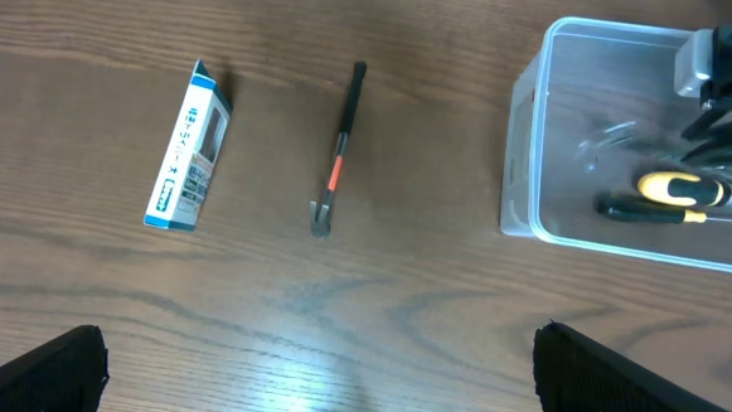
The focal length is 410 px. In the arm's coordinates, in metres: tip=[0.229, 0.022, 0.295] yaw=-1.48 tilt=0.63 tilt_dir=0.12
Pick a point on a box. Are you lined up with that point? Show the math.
Box: at (204, 116)
Where the gripper would land if lowered straight down: (335, 288)
Gap right in the picture ~ -0.112 m
Gap up in the picture ~ 0.145 m
Picture right, in the arm's axes = (cos(yaw), sin(yaw)) = (cos(-1.48), sin(-1.48)) = (0.091, -0.996)
Picture up, in the arm's axes = (-sin(yaw), cos(yaw)) = (0.996, 0.091)
Move = gap right * picture right + gap up * picture up = -0.112 * (0.091, -0.996) + 0.145 * (0.996, 0.091) = (0.134, 0.125) m
New position = tip + move = (0.229, 0.022) + (0.134, 0.125) = (0.363, 0.147) m
Distance to move = sqrt(0.134**2 + 0.125**2) = 0.183 m
Lined up (within 0.02 m)? 0.183 >= 0.02, so no
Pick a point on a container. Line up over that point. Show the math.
Container: at (596, 96)
Where the gripper would land if lowered straight down: (335, 288)
Gap right in the picture ~ 0.267 m
Gap up in the picture ~ 0.197 m
Picture right, in the arm's axes = (cos(yaw), sin(yaw)) = (cos(-1.48), sin(-1.48)) = (0.091, -0.996)
Picture up, in the arm's axes = (-sin(yaw), cos(yaw)) = (0.996, 0.091)
Move = gap right * picture right + gap up * picture up = 0.267 * (0.091, -0.996) + 0.197 * (0.996, 0.091) = (0.221, -0.248) m
New position = tip + move = (0.229, 0.022) + (0.221, -0.248) = (0.450, -0.226) m
Distance to move = sqrt(0.221**2 + (-0.248)**2) = 0.332 m
Lined up to begin with (within 0.02 m)? 0.332 >= 0.02, so no
